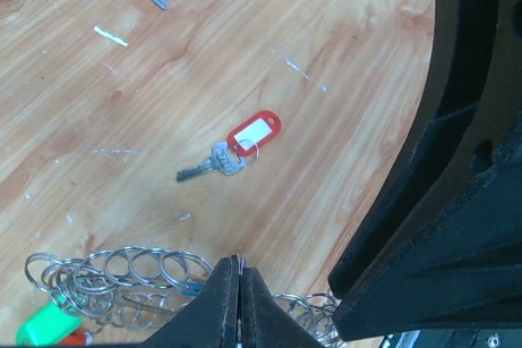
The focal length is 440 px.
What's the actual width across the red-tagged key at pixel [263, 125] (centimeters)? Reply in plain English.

In reality, the red-tagged key at pixel [263, 125] is 2.1 cm wide.

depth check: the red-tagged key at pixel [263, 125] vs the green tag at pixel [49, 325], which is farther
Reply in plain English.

Seen from the camera, of the red-tagged key at pixel [263, 125] and the green tag at pixel [49, 325] the further one is the red-tagged key.

